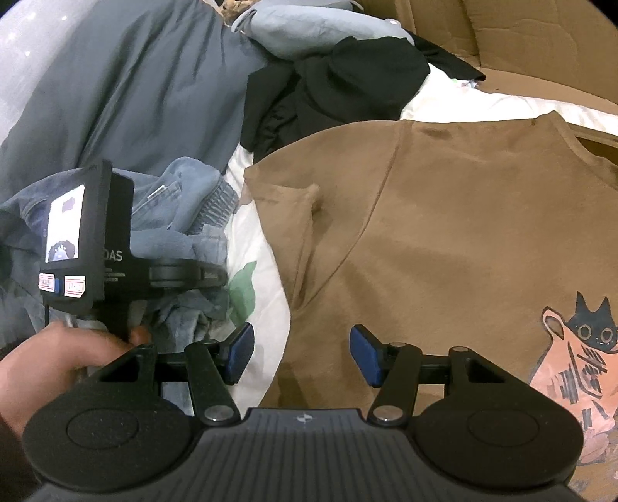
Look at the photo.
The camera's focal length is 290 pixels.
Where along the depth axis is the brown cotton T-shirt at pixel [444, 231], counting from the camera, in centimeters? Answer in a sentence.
The camera sees the brown cotton T-shirt at pixel [444, 231] at a depth of 20 cm.
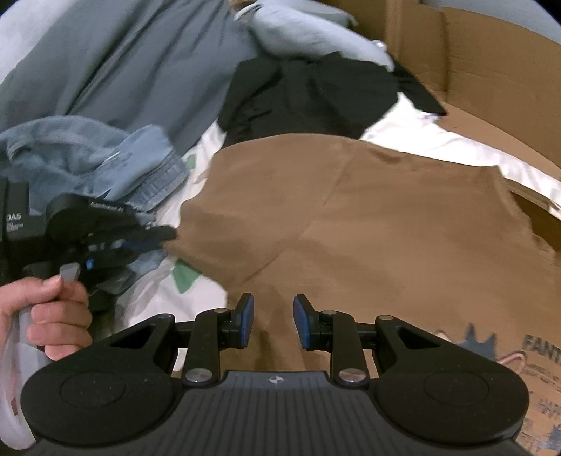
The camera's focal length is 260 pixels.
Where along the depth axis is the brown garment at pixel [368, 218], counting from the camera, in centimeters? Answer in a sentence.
The camera sees the brown garment at pixel [368, 218] at a depth of 24 cm.
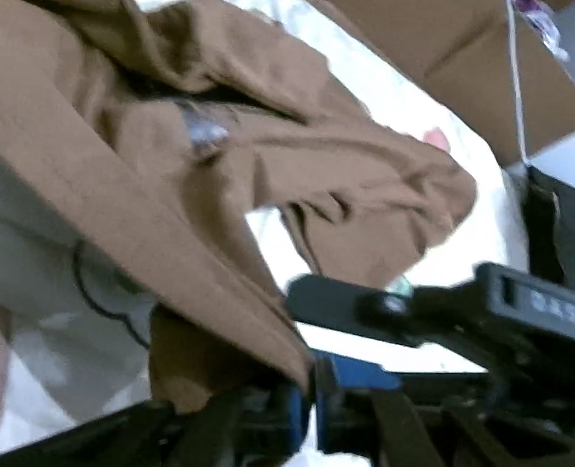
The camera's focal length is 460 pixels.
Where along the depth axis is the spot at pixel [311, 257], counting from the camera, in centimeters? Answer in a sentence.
The camera sees the spot at pixel [311, 257] at a depth of 33 cm.
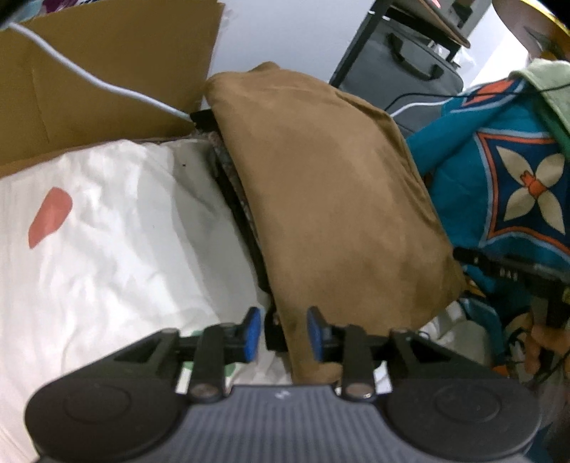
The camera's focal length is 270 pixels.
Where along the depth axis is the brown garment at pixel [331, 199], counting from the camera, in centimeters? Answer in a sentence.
The camera sees the brown garment at pixel [331, 199] at a depth of 20 cm.
